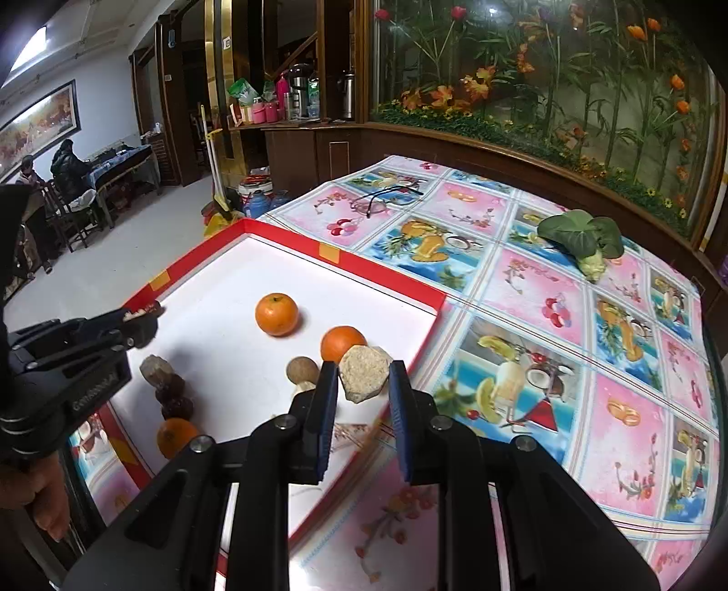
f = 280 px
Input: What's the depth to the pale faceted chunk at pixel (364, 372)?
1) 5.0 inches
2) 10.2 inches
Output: 1
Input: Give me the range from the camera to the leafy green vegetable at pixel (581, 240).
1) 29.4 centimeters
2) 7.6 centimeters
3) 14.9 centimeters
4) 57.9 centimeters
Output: 1
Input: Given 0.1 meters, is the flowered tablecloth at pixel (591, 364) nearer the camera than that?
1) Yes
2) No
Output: 2
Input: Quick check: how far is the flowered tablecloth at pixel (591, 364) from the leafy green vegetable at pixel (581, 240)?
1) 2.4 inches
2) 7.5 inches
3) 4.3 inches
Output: 2
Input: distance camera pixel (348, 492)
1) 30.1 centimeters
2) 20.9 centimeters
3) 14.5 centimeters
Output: 3
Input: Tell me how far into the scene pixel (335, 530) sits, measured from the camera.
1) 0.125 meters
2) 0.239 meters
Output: 1
